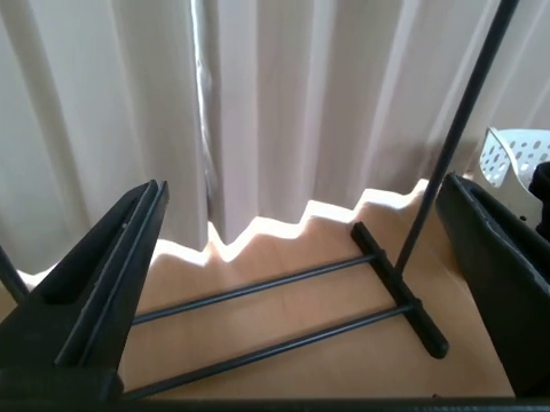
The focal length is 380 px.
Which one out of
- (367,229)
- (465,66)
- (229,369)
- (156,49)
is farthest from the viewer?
(367,229)

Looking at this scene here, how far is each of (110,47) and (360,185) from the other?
71.1cm

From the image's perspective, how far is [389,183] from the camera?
1176 mm

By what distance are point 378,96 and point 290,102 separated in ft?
0.71

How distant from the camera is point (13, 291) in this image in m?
0.55

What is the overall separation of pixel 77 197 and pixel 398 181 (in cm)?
89.0

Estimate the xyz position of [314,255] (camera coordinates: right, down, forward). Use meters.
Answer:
(0.109, 0.138, 1.040)

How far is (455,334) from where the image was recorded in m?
0.88

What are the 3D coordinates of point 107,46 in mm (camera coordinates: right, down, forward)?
(-290, -276, 641)

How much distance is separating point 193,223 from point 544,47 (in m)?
1.02

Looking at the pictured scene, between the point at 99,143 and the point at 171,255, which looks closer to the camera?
the point at 99,143

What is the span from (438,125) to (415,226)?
1.206 ft

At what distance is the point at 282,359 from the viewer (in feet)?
2.67

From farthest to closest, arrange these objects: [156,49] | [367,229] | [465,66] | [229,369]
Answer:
[367,229]
[465,66]
[229,369]
[156,49]

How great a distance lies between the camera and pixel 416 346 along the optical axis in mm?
849

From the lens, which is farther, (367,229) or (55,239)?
(367,229)

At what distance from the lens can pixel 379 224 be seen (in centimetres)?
114.2

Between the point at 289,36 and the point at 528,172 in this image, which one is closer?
the point at 289,36

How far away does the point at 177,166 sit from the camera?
2.692 feet

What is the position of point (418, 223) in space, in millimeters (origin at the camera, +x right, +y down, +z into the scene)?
(312, 38, 812)

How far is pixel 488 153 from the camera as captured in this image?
85.4cm

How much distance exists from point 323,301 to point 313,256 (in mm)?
144

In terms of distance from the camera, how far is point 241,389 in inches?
29.99
